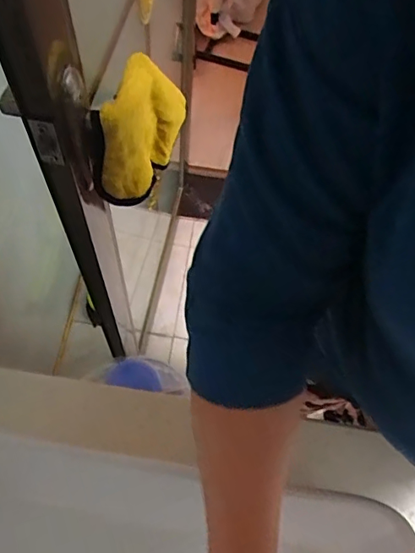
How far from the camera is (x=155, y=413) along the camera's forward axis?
56.9cm

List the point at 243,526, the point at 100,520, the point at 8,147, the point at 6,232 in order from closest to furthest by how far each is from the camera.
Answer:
the point at 243,526, the point at 100,520, the point at 8,147, the point at 6,232

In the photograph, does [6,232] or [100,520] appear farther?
[6,232]

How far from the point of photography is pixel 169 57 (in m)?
1.270

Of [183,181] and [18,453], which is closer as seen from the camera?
[18,453]

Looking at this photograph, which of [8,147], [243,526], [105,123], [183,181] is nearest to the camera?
[243,526]

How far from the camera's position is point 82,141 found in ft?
1.534

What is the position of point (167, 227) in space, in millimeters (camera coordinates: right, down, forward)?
(-107, -133, 1337)

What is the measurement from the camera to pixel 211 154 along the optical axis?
1378 millimetres

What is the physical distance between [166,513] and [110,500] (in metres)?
0.058

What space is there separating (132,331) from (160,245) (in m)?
0.250

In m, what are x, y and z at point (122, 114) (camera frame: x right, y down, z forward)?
(-0.076, -0.146, 0.446)

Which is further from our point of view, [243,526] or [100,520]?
[100,520]

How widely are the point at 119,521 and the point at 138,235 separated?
878 millimetres

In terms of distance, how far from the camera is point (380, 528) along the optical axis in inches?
16.96

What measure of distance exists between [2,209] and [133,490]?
66.0cm

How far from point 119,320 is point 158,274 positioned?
166mm

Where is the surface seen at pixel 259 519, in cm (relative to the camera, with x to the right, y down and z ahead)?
(3.7, 17.7, 37.0)

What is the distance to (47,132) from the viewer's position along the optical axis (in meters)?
0.417

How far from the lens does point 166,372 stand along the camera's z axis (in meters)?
0.917

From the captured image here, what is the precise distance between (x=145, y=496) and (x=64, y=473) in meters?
0.084

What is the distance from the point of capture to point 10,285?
3.606 ft

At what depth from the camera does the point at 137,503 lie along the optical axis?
499mm
